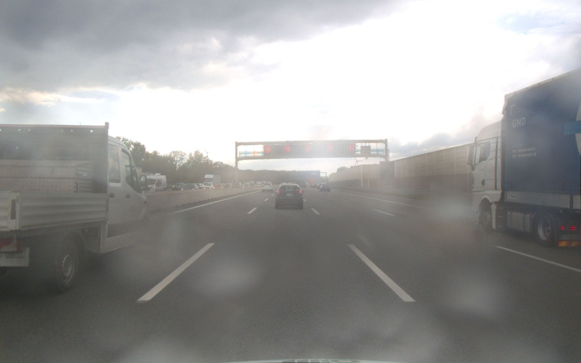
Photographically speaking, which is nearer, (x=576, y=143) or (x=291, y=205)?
(x=576, y=143)

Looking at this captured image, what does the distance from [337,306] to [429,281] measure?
2297 millimetres

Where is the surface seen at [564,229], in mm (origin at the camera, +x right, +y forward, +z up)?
(6465, 11742, -1175)

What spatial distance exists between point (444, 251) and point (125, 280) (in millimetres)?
7043

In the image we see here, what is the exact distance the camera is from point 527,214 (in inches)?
528

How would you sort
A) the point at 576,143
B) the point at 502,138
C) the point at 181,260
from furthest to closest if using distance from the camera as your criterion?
the point at 502,138 → the point at 576,143 → the point at 181,260

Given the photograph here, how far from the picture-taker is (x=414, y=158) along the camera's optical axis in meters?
75.7

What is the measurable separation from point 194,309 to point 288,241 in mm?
7063

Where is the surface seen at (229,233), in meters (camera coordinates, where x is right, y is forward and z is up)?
(-2.03, 15.01, -1.60)

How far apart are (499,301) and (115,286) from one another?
17.8 ft

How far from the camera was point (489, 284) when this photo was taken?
7619 millimetres

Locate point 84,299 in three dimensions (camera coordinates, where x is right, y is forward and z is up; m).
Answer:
(-2.77, 6.41, -1.51)

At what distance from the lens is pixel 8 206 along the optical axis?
5.06m

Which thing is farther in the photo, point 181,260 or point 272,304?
point 181,260

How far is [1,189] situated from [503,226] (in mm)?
13512

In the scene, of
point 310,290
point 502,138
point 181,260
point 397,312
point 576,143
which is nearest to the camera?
point 397,312

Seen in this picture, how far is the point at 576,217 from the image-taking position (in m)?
11.1

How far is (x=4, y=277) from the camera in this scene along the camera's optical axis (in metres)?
5.11

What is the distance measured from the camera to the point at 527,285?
757cm

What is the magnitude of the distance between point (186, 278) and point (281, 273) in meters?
1.62

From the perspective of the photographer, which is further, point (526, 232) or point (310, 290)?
point (526, 232)

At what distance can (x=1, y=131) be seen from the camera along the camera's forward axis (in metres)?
6.27

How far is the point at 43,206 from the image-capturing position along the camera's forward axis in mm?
5802
